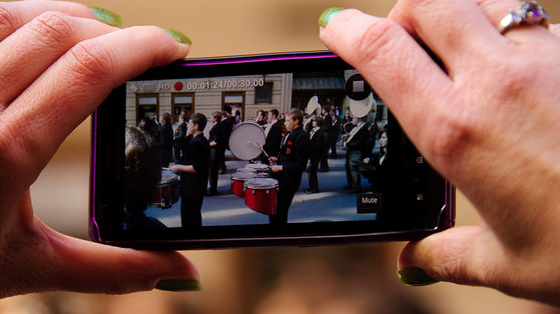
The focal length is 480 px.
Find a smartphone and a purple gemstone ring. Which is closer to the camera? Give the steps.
Smartphone: at (257, 159), depth ≈ 19.4 cm
Purple gemstone ring: at (524, 17), depth ≈ 15.0 cm
Depths: 15.0 < 19.4
Closer: purple gemstone ring
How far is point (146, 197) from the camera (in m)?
0.195
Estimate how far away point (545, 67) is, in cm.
14.3
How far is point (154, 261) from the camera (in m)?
0.194
